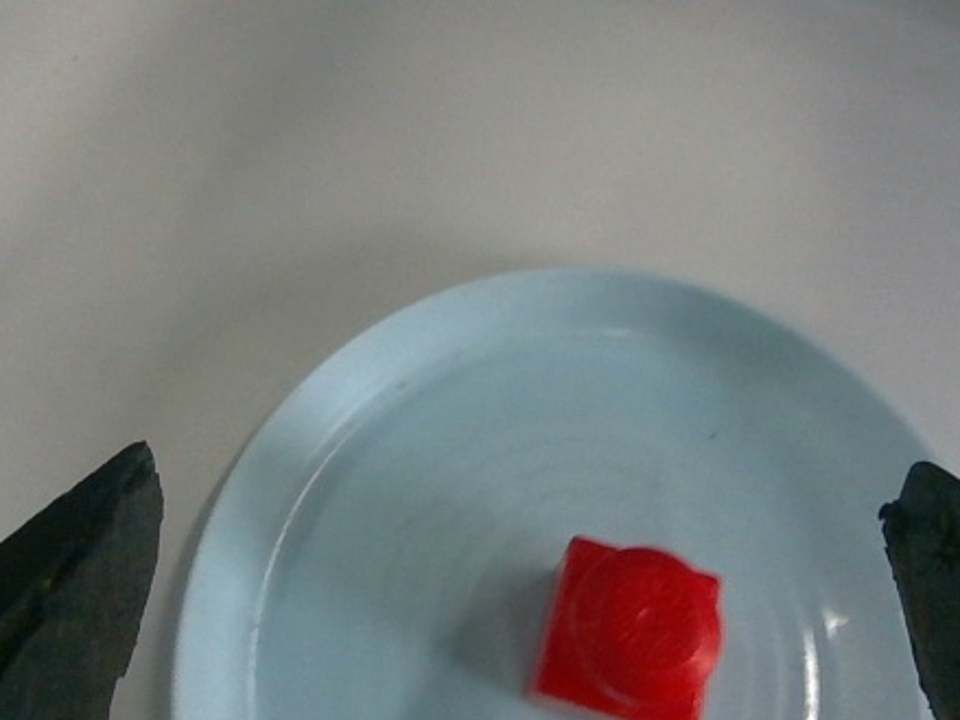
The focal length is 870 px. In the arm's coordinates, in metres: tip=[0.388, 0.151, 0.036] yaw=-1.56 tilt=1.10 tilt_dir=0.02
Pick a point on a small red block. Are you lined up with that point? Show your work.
Small red block: pixel (628, 635)
Spot straight below the gripper: (491, 652)
Gap right in the image ≈ 0.023 m
Gap up in the image ≈ -0.005 m
Image right, in the arm's axes = (cos(yaw), sin(yaw)) = (cos(-1.56), sin(-1.56)) = (0.011, -1.000)
Image up, in the arm's axes = (-sin(yaw), cos(yaw)) = (1.000, 0.011)
Move = gap right × image right + gap up × image up = 0.023 × (0.011, -1.000) + (-0.005) × (1.000, 0.011) = (-0.005, -0.023) m
New position = tip + move = (0.388, 0.151) + (-0.005, -0.023) = (0.383, 0.128) m
Distance to move = √((-0.005)² + (-0.023)²) = 0.024 m
Lined up (within 0.02 m)? 0.024 ≥ 0.02, so no
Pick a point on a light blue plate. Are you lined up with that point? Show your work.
Light blue plate: pixel (455, 484)
Spot straight below the gripper: (491, 652)
Gap right in the image ≈ -0.009 m
Gap up in the image ≈ 0.039 m
Image right, in the arm's axes = (cos(yaw), sin(yaw)) = (cos(-1.56), sin(-1.56)) = (0.011, -1.000)
Image up, in the arm's axes = (-sin(yaw), cos(yaw)) = (1.000, 0.011)
Move = gap right × image right + gap up × image up = -0.009 × (0.011, -1.000) + 0.039 × (1.000, 0.011) = (0.039, 0.009) m
New position = tip + move = (0.388, 0.151) + (0.039, 0.009) = (0.427, 0.160) m
Distance to move = √(0.039² + 0.009²) = 0.040 m
Lined up (within 0.02 m)? 0.040 ≥ 0.02, so no
